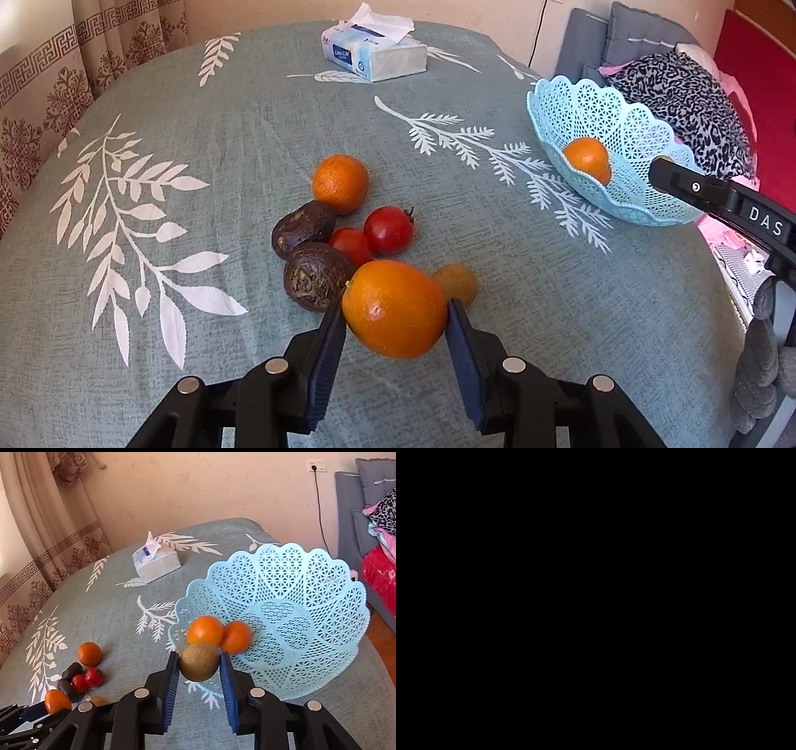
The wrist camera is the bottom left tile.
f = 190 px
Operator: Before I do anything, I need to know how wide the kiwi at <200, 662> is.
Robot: ~2.5 cm
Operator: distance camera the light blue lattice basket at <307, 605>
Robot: ~21.2 cm
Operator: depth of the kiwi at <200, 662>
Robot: ~11.0 cm
